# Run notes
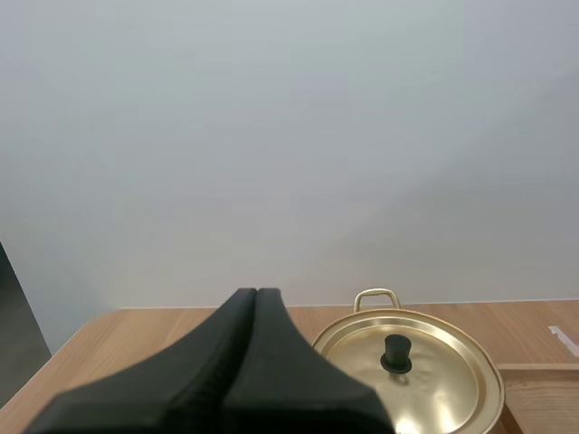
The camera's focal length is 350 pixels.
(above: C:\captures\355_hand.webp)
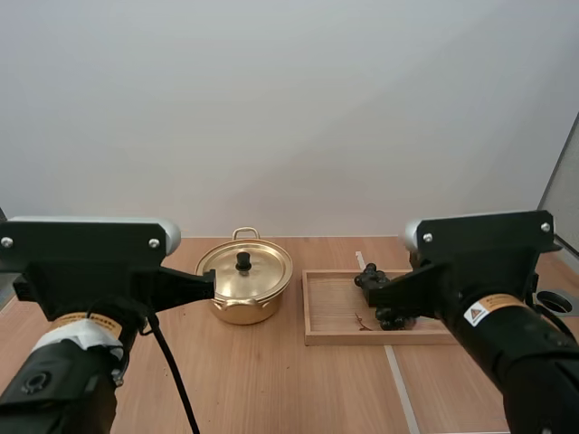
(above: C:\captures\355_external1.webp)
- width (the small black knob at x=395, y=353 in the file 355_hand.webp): 2.3 cm
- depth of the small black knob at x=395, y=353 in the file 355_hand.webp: 30.7 cm
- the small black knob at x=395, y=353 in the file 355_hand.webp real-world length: 3.3 cm
